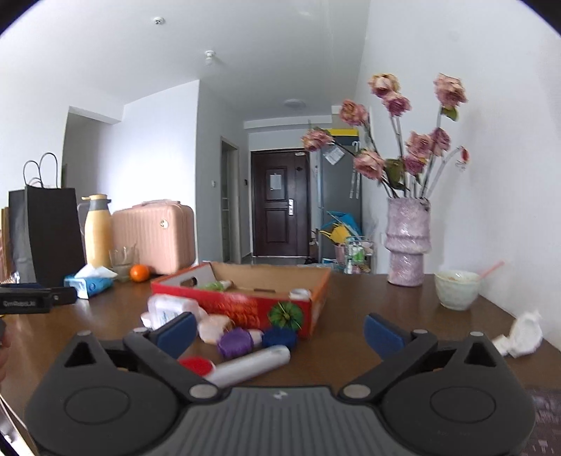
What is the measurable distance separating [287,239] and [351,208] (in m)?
2.153

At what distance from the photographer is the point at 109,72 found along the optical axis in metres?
1.989

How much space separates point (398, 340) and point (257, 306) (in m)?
0.332

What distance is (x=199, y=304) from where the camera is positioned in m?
0.445

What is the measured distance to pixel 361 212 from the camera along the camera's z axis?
3.129 m

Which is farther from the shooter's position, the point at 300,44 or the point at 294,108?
the point at 294,108

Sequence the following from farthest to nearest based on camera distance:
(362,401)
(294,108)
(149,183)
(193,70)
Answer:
(294,108) > (149,183) > (193,70) > (362,401)

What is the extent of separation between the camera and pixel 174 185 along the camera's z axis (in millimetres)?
2967

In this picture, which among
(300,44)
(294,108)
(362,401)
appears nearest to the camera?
(362,401)

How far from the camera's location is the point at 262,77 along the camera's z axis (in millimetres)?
2804

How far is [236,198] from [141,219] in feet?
12.376

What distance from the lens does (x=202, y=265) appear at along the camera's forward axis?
0.654 metres

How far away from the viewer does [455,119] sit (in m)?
0.435

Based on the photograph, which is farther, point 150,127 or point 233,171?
point 233,171

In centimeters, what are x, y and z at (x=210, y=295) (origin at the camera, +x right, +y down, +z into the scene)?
(-12.3, 7.2, 43.4)

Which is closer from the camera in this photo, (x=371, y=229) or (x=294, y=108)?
(x=371, y=229)

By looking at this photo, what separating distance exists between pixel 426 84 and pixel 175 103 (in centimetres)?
310.6

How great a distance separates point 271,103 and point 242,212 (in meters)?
2.034

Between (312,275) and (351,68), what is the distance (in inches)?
111.47

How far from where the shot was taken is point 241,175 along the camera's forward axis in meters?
4.598

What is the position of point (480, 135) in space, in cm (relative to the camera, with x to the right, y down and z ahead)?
(52.2, -31.0, 48.3)

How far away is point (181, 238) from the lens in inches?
31.07

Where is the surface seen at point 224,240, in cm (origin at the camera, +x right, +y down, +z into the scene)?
(-93.2, -21.4, 414.7)
